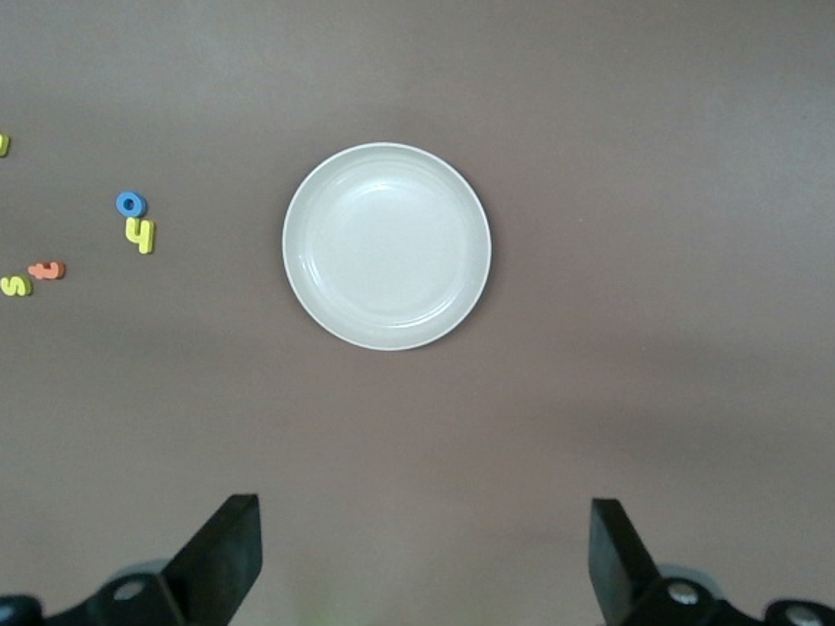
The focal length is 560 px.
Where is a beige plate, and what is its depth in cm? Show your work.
Pixel: (386, 247)
Endpoints: (281, 247), (492, 247)
Size in pixels = 492 - 281 = 211 px
True size ≈ 20.2 cm
Depth = focal length × true size / size in pixels = 560 × 20.2 / 211 = 53.6 cm
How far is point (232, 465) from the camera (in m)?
0.618
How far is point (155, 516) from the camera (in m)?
0.634
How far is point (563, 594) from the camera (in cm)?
64.9
